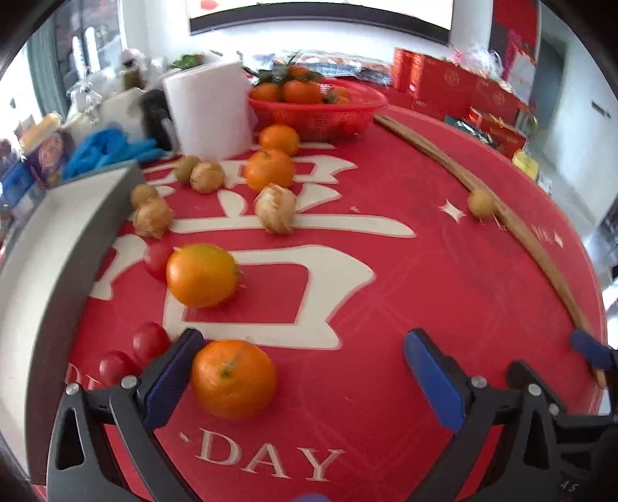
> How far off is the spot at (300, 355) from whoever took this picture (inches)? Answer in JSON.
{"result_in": 4.3}
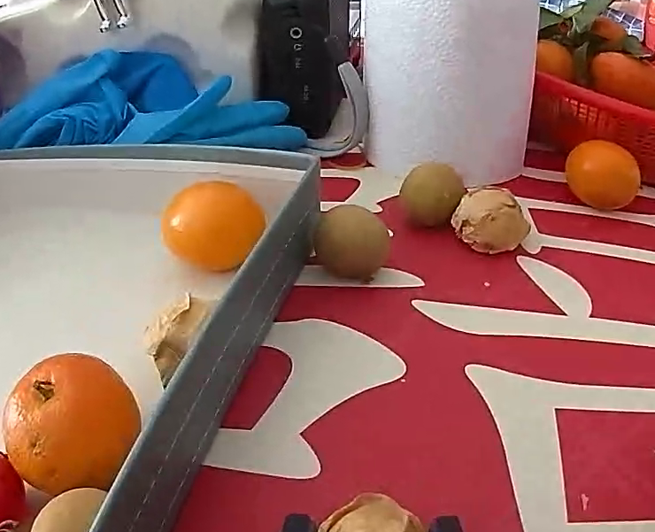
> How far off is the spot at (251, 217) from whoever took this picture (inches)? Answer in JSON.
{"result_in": 7.5}
